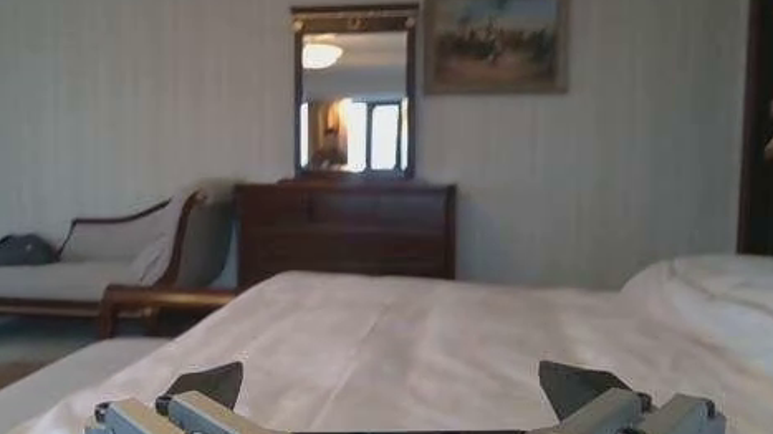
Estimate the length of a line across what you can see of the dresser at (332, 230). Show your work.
True size: about 109.0 cm
Edges: (238, 235), (455, 224)
Size in the image = sqrt((455 - 238)^2 + (235 - 224)^2) = 217 px
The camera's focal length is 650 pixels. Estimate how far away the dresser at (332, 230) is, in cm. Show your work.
Distance = focal length * true size / size in the image = 650 * 109.0 / 217 = 326.5 cm
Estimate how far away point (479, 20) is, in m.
3.494
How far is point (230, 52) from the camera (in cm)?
367.7
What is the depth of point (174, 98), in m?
3.737
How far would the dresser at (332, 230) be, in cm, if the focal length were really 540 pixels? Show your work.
Distance = focal length * true size / size in the image = 540 * 109.0 / 217 = 271.2 cm
